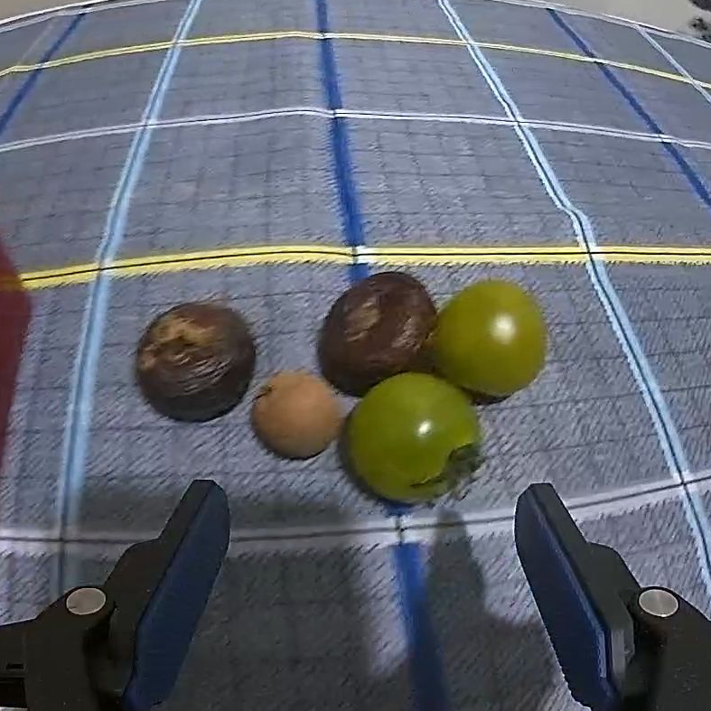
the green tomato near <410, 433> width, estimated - 3.6cm.
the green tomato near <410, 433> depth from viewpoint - 14.2cm.
